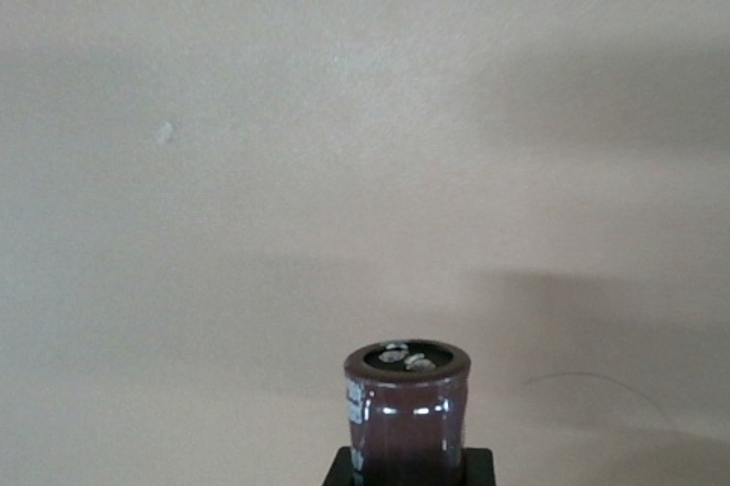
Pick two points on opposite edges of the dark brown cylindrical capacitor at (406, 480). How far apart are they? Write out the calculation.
Physical size ~ 2.5 cm
Edges: (355, 480), (463, 480)
Size in the image = 463 - 355 = 108 px
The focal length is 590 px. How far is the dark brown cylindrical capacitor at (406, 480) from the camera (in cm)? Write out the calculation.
Distance from the camera = focal length * physical size / size in the image = 590 * 2.5 / 108 = 13.7 cm
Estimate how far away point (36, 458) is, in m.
0.303
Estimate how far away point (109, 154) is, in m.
0.241
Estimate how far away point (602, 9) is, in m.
0.190
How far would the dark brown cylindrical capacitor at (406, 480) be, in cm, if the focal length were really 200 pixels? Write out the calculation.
Distance from the camera = focal length * physical size / size in the image = 200 * 2.5 / 108 = 4.6 cm
